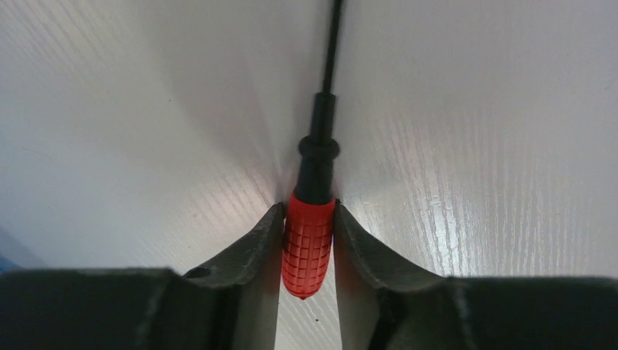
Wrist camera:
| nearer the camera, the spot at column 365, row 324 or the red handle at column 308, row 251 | The spot at column 365, row 324. |
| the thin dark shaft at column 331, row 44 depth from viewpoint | 0.111 m. |
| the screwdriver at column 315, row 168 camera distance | 0.128 m. |
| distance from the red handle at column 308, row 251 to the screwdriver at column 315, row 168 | 0.038 m. |
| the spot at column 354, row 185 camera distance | 0.144 m. |
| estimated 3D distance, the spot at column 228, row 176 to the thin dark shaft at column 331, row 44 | 0.073 m. |
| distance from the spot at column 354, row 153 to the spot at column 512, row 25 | 0.072 m. |
